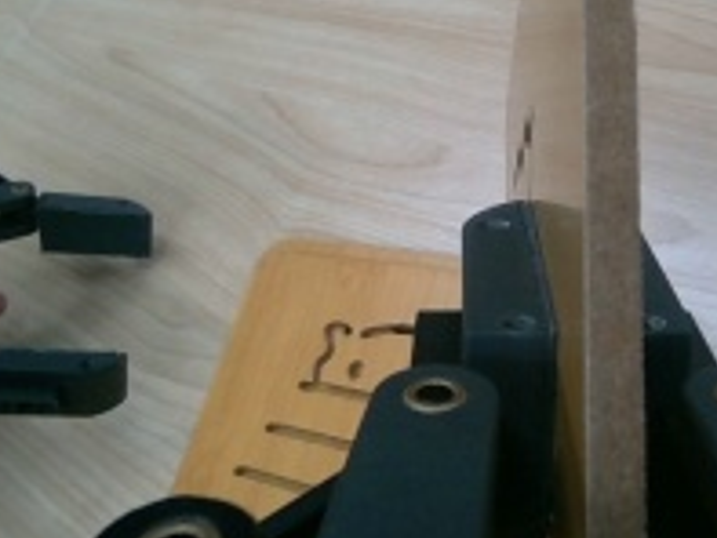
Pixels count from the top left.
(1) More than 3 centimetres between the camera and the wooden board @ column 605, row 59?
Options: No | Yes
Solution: Yes
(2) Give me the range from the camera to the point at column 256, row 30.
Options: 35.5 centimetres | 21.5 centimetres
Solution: 35.5 centimetres
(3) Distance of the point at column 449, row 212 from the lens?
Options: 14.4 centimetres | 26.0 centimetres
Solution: 26.0 centimetres
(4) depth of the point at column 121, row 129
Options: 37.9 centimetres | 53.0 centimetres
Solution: 37.9 centimetres
